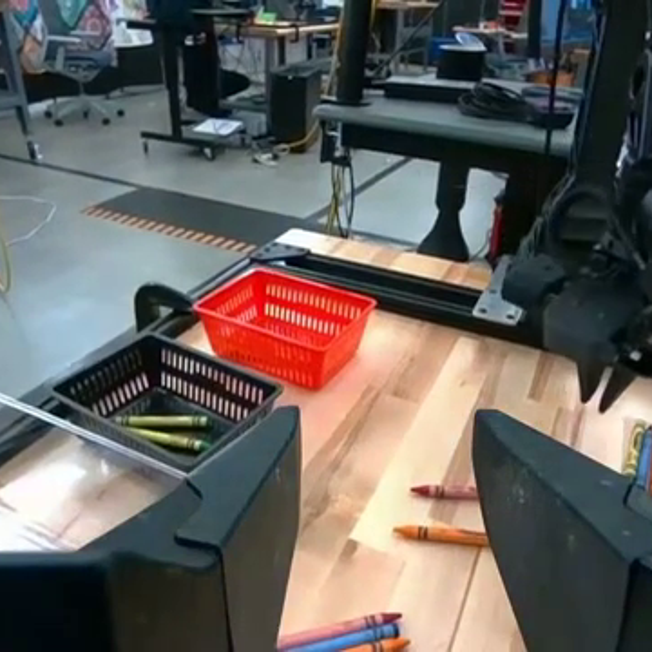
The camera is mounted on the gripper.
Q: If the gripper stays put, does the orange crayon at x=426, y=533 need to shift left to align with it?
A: Yes
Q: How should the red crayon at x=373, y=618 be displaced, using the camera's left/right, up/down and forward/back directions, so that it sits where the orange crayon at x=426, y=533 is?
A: Right: 1.6 in, up: 1.2 in, forward: 2.3 in
